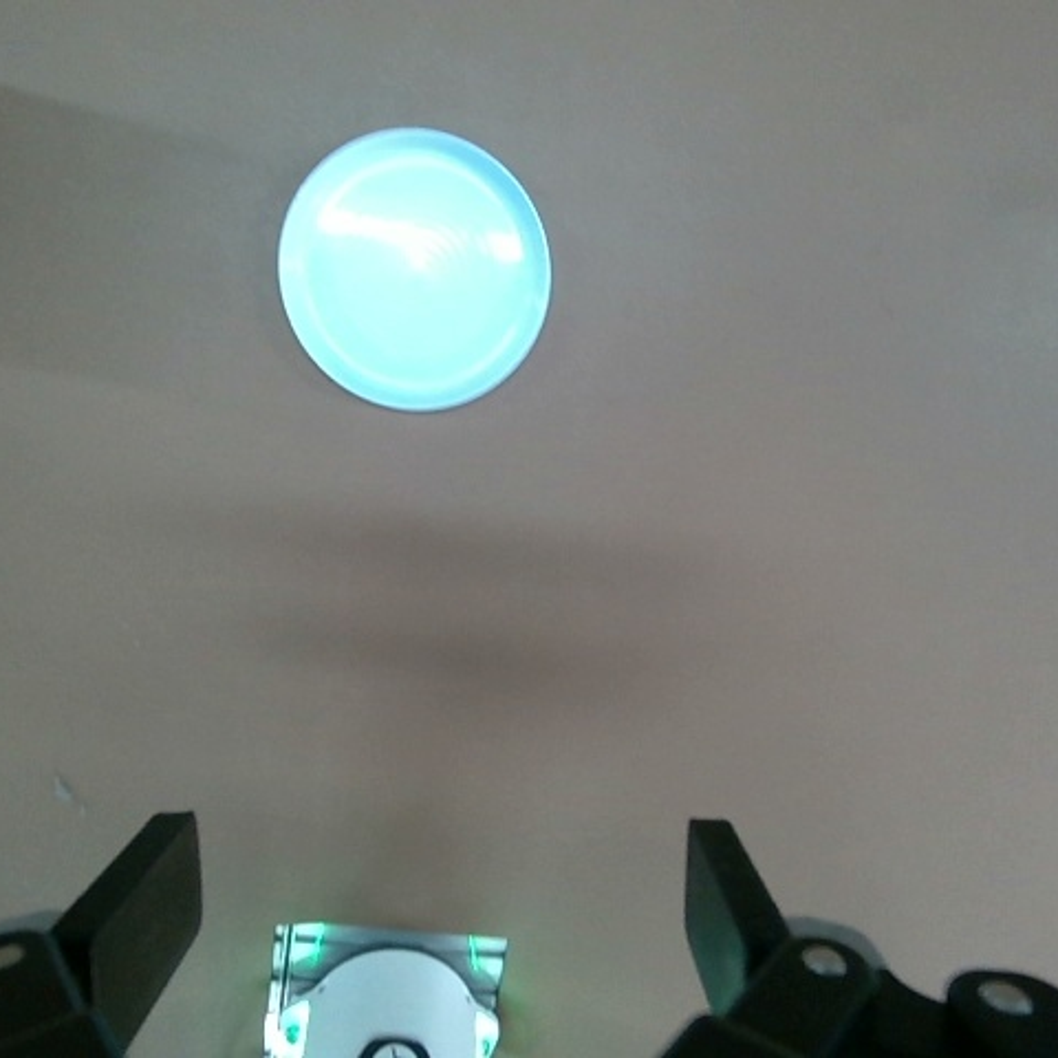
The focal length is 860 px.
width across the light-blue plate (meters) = 0.186
